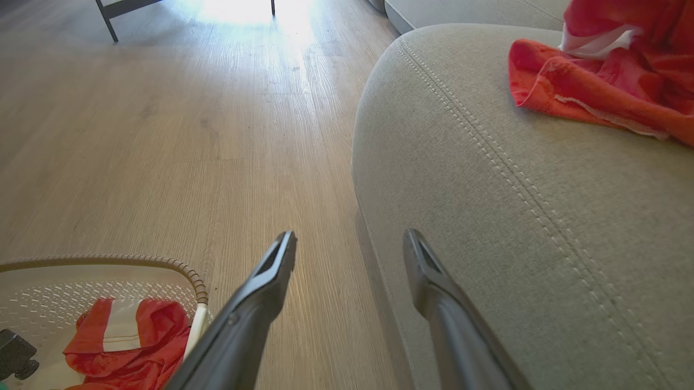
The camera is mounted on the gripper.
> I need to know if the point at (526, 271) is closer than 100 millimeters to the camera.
no
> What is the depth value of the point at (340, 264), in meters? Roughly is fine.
0.48 meters
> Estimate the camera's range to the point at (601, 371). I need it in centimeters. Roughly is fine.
11 centimeters
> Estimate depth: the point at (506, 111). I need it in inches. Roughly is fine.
8 inches
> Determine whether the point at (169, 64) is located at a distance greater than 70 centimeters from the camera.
yes
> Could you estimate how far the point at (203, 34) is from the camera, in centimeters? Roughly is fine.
110 centimeters
